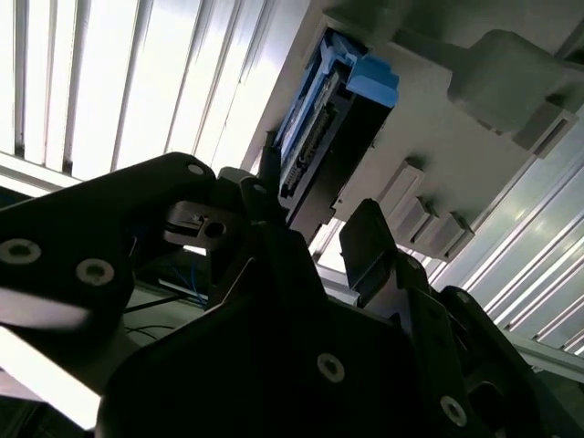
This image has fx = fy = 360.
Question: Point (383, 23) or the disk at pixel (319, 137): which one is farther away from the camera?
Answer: Point (383, 23).

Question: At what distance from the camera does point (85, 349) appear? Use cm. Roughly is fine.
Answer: 6 centimeters.

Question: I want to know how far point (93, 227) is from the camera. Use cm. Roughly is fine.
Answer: 8 centimeters.

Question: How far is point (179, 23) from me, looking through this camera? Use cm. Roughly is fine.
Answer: 25 centimeters.

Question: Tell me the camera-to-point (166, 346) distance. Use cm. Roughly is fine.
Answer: 6 centimeters.

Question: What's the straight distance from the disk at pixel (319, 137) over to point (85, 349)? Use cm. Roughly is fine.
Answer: 10 centimeters.

